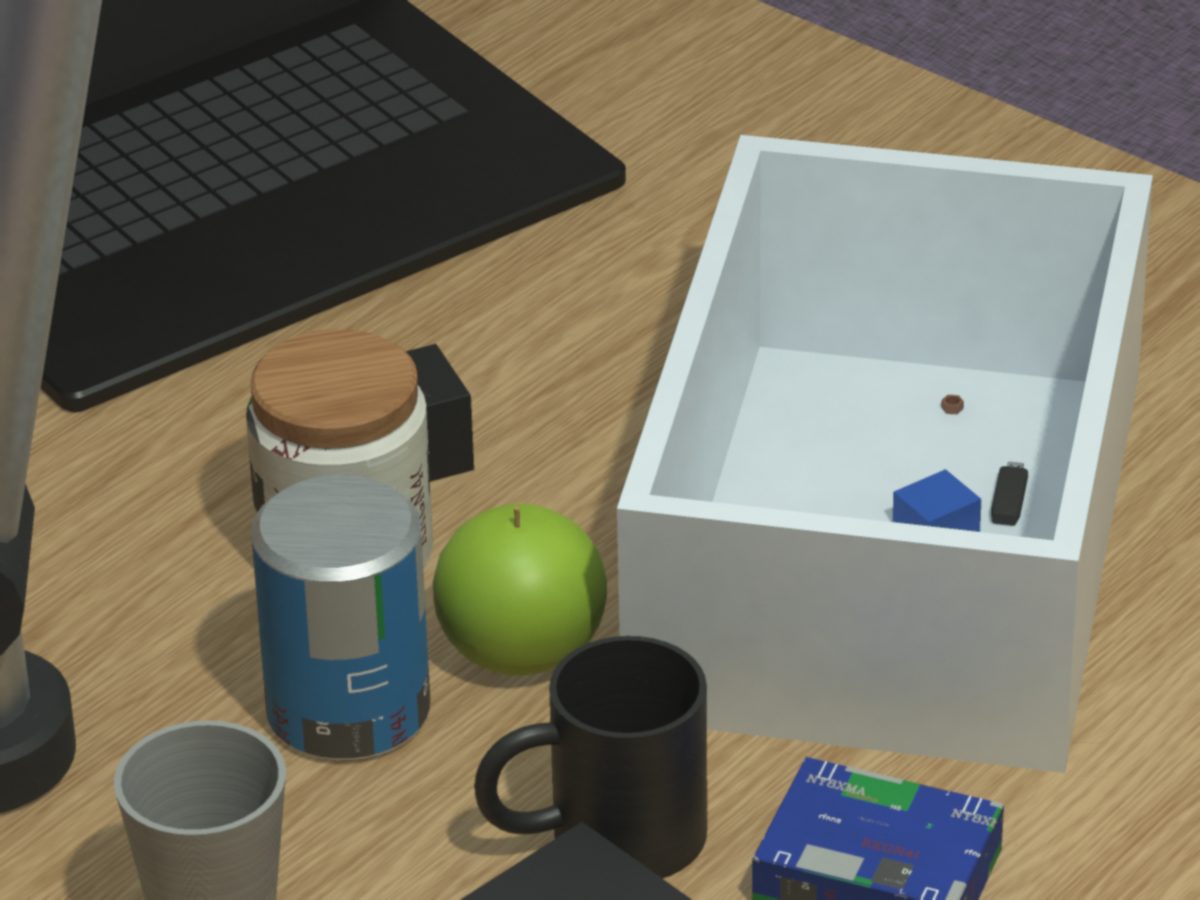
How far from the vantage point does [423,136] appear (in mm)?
2331

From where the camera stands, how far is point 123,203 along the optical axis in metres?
2.29

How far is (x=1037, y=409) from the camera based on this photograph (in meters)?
2.14

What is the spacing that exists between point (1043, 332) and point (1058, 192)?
0.08 meters

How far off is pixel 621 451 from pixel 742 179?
0.477 ft

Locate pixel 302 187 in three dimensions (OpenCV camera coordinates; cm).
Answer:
(-15.6, -13.7, 229.4)

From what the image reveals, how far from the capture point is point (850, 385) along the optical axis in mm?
2161

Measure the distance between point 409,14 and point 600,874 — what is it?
0.74 meters

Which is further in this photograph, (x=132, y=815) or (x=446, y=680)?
(x=446, y=680)

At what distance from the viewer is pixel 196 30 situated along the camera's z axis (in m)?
2.39

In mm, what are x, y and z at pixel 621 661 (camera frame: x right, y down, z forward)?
(9, 91, 1890)

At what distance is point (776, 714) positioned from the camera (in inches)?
76.69

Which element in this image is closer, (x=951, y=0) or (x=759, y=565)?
(x=759, y=565)

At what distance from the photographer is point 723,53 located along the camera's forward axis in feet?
7.92

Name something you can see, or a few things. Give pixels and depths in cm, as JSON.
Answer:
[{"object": "plug", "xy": [1009, 494], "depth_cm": 207.7}, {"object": "laptop", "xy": [283, 176], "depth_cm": 230.3}]

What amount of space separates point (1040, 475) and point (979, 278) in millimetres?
106

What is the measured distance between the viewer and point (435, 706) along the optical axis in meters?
1.98

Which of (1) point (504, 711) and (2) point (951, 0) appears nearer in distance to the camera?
(1) point (504, 711)
